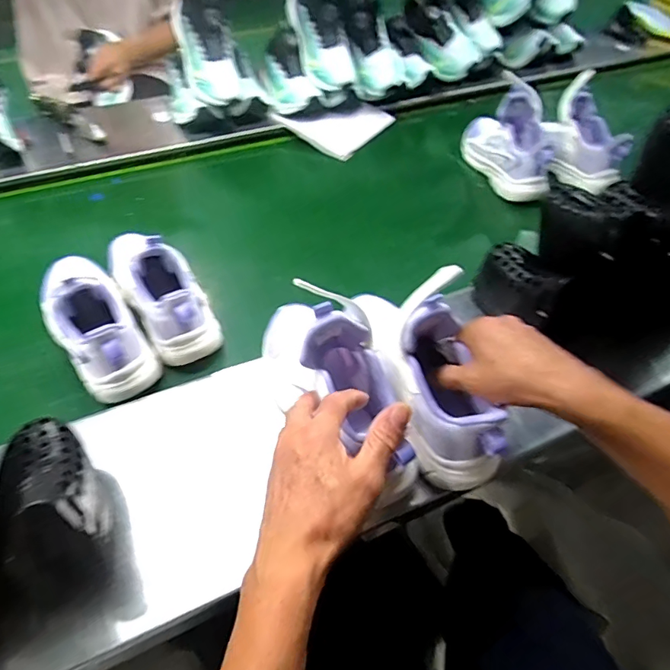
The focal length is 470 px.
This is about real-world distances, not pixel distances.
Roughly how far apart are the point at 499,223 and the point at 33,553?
78.9cm

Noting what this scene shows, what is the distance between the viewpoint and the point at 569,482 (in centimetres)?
105.4

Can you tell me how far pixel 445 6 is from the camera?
3.256 feet

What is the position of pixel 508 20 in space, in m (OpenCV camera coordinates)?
(0.391, -0.707, 1.047)

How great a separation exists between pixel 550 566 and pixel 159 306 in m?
0.89

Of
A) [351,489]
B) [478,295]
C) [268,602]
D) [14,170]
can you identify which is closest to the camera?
[268,602]

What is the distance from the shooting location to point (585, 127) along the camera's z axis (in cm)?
83.1

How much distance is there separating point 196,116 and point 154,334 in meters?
0.53

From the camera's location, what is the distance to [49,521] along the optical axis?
0.34 m

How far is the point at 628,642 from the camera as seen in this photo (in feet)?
2.83

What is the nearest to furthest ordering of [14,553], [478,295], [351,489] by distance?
[351,489] < [14,553] < [478,295]

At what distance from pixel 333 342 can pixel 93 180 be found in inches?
26.45

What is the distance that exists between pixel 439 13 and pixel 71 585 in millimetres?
1118

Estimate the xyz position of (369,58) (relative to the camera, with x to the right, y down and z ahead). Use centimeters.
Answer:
(6.8, -54.4, 91.6)

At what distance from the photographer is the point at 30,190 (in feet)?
2.89

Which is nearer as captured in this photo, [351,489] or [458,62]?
[351,489]

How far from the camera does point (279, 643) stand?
263 millimetres

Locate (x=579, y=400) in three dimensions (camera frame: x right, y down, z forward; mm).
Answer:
(184, 50, 352)

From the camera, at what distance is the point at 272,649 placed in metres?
0.26

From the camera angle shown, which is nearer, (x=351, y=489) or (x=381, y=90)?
(x=351, y=489)

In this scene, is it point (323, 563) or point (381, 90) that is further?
point (381, 90)

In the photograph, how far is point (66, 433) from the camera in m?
0.41

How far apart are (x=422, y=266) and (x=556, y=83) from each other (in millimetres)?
704
